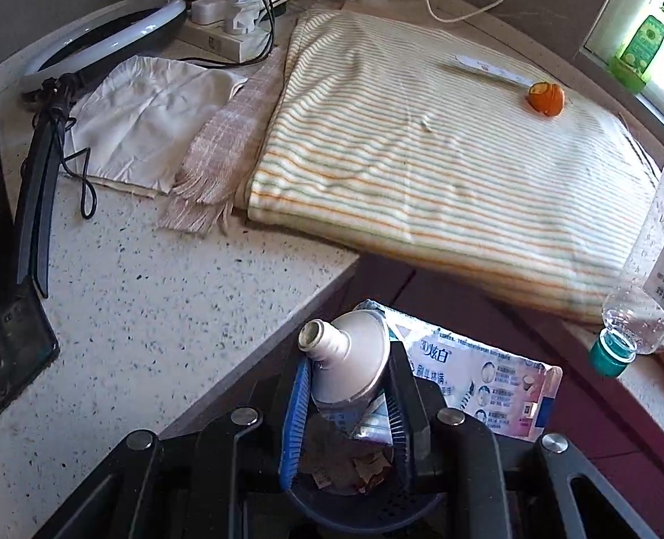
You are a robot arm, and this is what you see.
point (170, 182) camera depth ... 9 in
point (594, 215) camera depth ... 11 in
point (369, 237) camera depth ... 9 in
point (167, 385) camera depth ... 7 in
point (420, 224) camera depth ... 9 in
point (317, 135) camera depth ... 10 in
